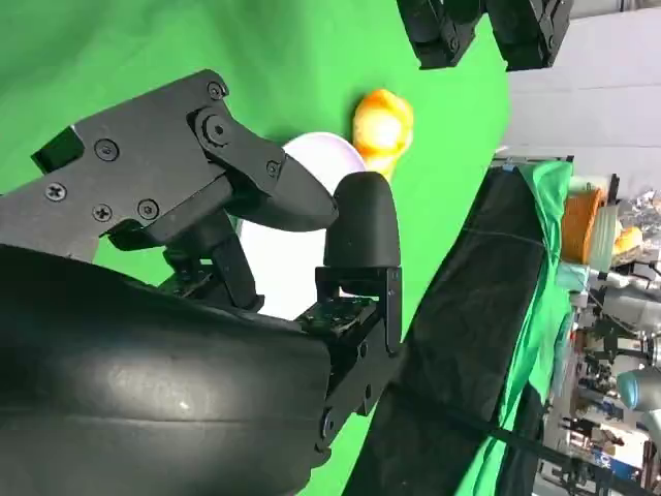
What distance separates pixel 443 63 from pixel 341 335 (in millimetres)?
217

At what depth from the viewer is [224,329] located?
6.1 cm

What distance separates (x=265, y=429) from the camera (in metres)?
0.065

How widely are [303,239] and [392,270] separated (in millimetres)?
279

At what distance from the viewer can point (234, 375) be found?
0.061 meters

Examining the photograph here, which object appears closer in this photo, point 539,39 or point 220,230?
point 220,230

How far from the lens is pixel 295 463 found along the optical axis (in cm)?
7.3

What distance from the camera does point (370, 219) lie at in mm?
129

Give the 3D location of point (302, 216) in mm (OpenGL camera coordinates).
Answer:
(-8, 8, -117)

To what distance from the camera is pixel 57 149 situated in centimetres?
6.7

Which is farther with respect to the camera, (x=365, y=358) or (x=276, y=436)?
(x=365, y=358)

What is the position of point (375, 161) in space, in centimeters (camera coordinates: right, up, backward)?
(4.9, 9.1, -43.6)

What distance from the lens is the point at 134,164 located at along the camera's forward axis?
0.070 metres

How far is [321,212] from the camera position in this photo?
0.123 metres

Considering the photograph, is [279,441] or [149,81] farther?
[149,81]

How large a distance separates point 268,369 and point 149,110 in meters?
0.052

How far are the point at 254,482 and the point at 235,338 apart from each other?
24 millimetres

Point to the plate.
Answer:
(322, 153)
